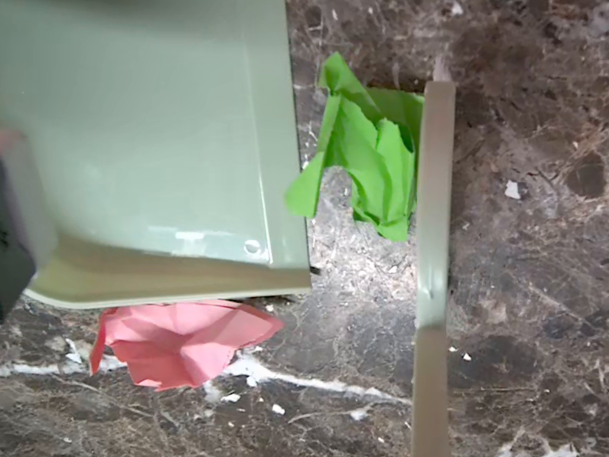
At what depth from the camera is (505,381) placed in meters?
0.23

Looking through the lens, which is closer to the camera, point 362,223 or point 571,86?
point 571,86

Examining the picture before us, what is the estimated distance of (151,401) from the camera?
29.0 cm

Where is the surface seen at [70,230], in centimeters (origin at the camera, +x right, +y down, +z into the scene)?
(-9.8, 0.1, 25.7)

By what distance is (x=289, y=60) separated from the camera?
0.21 metres

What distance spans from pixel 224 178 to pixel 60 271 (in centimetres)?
7.7

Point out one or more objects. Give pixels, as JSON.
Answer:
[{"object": "brush", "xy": [431, 251]}]

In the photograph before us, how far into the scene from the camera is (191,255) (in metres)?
0.25

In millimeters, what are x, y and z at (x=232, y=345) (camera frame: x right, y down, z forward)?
(-30, 51, 249)

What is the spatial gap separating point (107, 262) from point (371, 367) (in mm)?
126

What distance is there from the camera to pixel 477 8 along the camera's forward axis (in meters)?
0.18

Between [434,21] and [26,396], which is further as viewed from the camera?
[26,396]

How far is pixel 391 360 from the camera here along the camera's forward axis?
24.3 cm

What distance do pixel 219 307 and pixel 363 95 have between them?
12.2 cm

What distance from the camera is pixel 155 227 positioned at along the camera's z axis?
249 mm

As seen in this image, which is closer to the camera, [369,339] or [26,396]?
[369,339]

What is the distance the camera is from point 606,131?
18.0 centimetres
